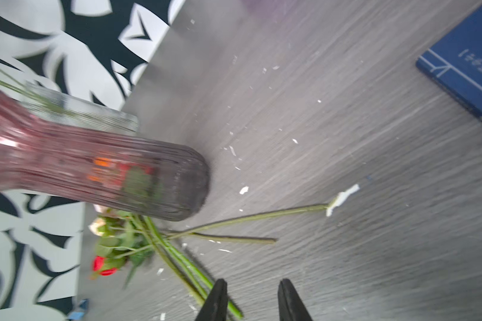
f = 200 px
the red rose at (98, 262) L/R of the fingertips ... Left.
the stem at (319, 207) left-right relation to gripper ... Right.
fingers to the stem at (319, 207) forward along the approach axis ... 8.4 cm.
